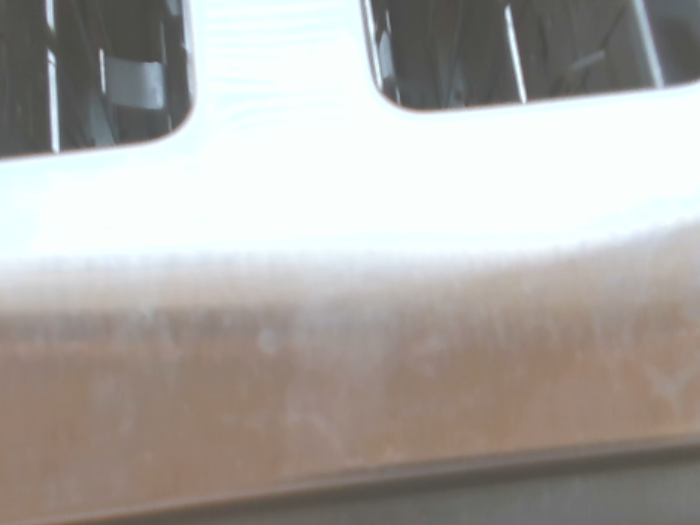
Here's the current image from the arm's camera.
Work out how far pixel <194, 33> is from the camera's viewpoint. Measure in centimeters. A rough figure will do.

~10 cm

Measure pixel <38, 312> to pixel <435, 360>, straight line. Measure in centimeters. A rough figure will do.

~4 cm

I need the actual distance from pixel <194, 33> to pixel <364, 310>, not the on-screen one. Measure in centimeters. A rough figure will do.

~4 cm

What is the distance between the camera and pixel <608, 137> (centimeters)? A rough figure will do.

~9 cm

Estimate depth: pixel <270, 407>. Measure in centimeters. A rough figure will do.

~8 cm

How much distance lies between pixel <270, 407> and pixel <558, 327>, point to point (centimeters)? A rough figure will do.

~3 cm

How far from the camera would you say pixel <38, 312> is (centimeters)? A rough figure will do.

~9 cm

